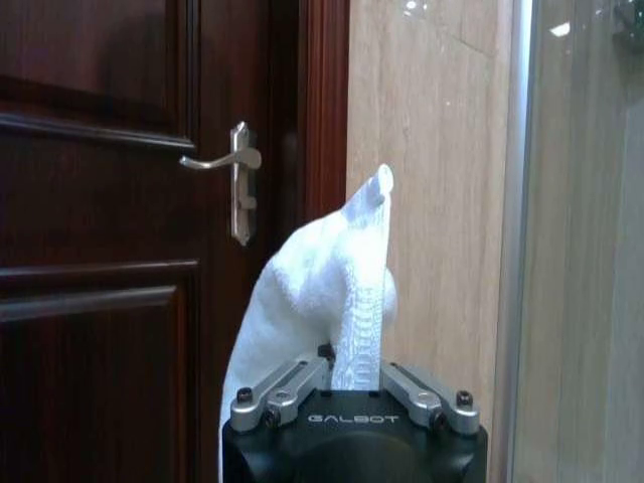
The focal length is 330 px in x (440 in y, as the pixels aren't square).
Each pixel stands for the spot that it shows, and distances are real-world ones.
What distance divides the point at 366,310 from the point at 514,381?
760 mm

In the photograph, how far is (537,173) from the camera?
0.741 m

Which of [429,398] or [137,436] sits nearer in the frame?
[429,398]

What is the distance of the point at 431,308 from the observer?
648 mm

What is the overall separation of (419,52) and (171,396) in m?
0.595

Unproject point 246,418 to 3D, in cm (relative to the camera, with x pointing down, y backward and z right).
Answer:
(5.0, -12.8, -3.1)

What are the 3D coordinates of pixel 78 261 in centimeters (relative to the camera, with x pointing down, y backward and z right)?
(1.4, -41.8, -31.4)

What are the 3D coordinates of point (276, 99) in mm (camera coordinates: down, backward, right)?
(-176, -524, -79)

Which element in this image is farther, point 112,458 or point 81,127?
point 112,458

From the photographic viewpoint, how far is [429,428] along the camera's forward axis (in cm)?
12.8

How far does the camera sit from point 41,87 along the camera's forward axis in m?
0.390

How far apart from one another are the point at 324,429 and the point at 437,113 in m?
0.597

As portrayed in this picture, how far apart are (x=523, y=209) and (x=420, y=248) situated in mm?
321

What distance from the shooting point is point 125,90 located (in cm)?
43.4

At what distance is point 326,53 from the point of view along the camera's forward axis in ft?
1.543

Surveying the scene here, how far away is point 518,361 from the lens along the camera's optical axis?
0.761 meters

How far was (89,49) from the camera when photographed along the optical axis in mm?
411

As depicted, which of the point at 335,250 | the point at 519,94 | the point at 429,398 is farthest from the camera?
the point at 519,94

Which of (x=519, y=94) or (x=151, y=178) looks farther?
(x=519, y=94)

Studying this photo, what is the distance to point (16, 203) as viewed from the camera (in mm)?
384

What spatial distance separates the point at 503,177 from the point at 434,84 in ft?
0.913

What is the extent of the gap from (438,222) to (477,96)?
234mm

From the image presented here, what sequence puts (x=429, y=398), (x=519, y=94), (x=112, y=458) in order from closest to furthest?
(x=429, y=398), (x=112, y=458), (x=519, y=94)
